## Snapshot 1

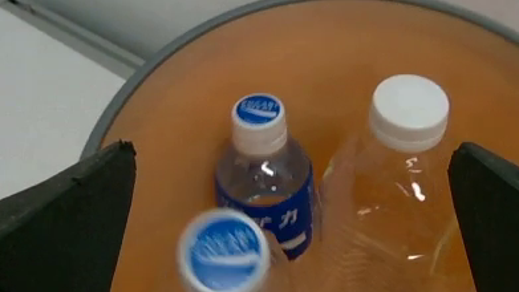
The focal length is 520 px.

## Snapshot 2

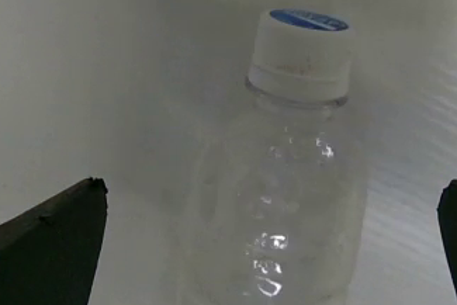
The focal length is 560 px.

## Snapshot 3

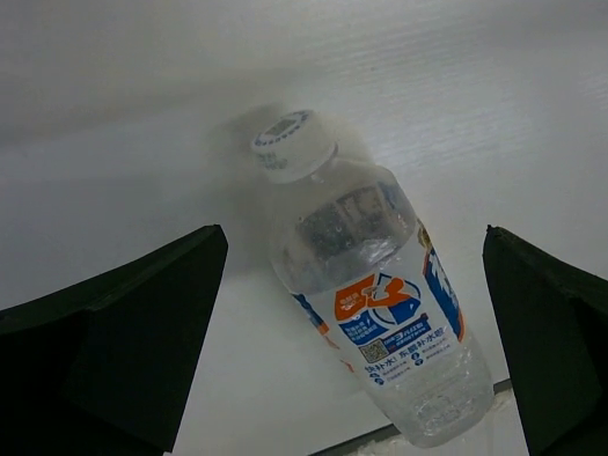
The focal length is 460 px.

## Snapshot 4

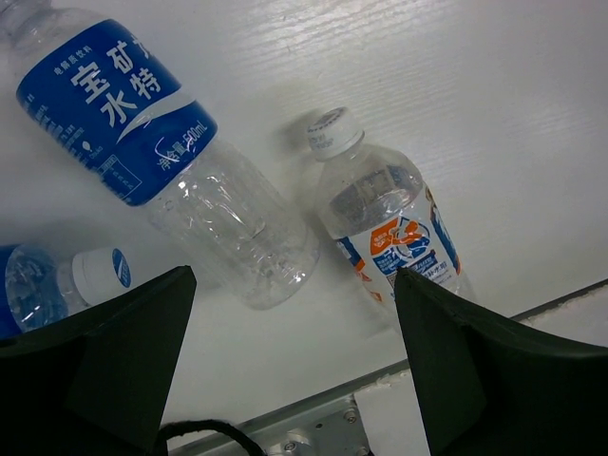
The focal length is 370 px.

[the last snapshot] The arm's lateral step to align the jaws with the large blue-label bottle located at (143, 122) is 66 millimetres to the left.
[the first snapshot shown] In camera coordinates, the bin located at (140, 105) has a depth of 255 millimetres.
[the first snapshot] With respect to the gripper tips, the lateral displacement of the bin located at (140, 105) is 75 millimetres to the left.
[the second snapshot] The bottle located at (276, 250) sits 94 millimetres from the gripper's fingertips.
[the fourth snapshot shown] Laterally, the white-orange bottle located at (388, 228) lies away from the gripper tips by 54 millimetres to the right.
